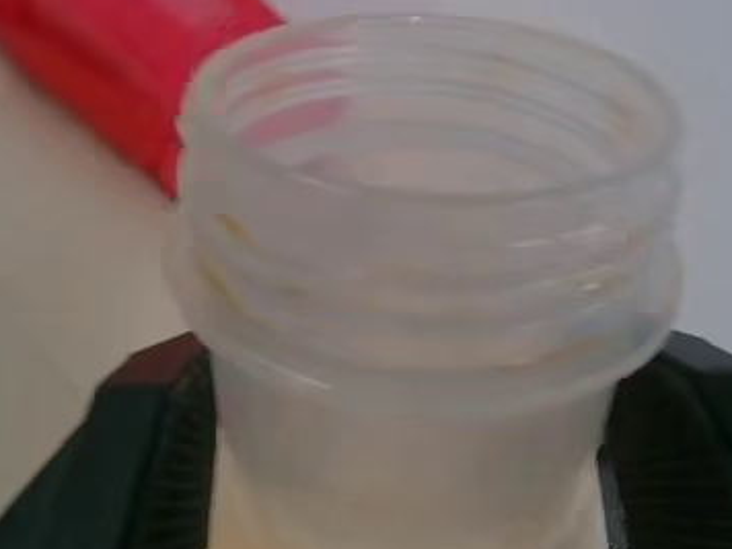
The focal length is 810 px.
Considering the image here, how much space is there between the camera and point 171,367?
0.08 m

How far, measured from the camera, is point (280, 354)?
77mm

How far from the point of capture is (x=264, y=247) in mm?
76

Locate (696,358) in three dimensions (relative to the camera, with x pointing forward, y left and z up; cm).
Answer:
(7.6, -3.1, -0.8)

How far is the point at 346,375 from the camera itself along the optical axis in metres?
0.07

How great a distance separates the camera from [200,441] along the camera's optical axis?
0.08m

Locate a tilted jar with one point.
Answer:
(424, 301)

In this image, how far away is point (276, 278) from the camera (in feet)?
0.25

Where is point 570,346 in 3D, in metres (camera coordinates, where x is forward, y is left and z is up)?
(0.077, -0.019, -0.007)

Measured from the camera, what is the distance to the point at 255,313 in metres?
0.08

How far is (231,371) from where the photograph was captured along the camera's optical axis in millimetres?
80
